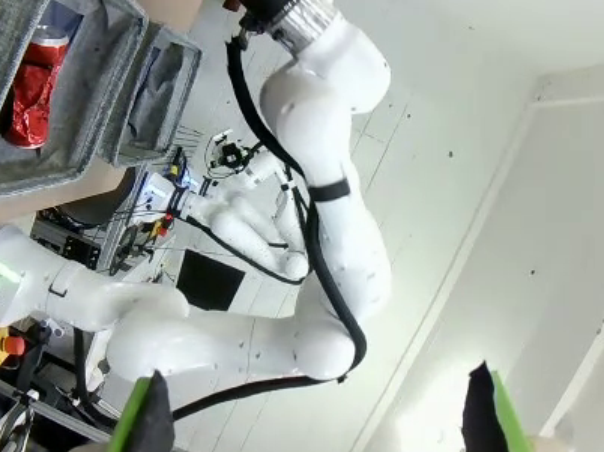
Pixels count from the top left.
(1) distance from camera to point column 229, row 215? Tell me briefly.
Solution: About 217 centimeters from the camera.
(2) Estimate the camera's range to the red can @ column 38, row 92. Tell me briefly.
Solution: About 50 centimeters from the camera.
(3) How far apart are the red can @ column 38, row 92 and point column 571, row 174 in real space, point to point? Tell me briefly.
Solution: It comes to 304 centimeters.
